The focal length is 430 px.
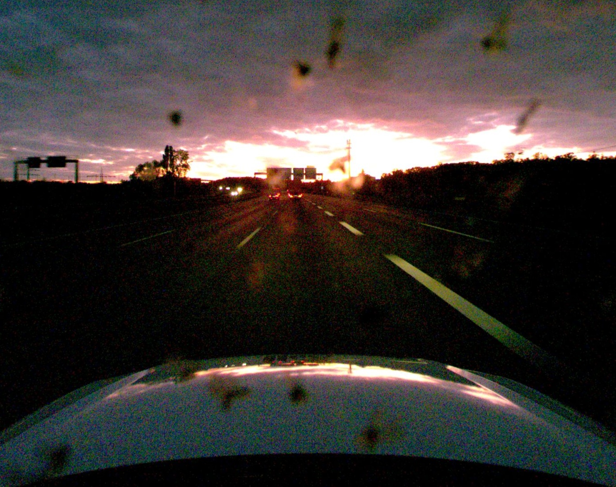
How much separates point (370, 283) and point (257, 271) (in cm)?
233

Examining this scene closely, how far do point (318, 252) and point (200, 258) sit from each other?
2.87 meters

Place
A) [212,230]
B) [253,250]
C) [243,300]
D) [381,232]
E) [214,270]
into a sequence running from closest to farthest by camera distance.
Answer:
[243,300] < [214,270] < [253,250] < [381,232] < [212,230]

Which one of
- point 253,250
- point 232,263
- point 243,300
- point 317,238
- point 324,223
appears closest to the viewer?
point 243,300

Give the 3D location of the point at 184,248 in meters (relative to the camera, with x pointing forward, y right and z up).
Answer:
(12.11, -3.41, -0.13)

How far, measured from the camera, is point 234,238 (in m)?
14.3

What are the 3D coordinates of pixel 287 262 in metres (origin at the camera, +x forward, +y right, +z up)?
(9.48, -0.44, -0.40)

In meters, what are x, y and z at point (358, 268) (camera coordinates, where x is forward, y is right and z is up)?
(8.57, 0.98, -0.46)

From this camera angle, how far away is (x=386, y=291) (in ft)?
21.7

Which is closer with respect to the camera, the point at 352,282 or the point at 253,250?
the point at 352,282

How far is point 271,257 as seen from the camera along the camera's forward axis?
33.2 feet

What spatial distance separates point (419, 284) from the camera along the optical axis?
7121 millimetres

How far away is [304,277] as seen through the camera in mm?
7717

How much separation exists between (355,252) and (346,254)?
12.7 inches

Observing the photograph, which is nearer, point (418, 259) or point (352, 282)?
point (352, 282)

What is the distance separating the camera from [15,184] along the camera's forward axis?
69.4m

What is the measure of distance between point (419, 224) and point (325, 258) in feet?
32.0

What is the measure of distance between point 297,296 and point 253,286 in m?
1.00

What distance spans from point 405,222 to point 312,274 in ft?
40.9

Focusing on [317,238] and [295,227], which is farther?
[295,227]

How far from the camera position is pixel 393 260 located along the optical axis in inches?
370

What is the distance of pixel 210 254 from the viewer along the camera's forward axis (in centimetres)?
1085

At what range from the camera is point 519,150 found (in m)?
69.9
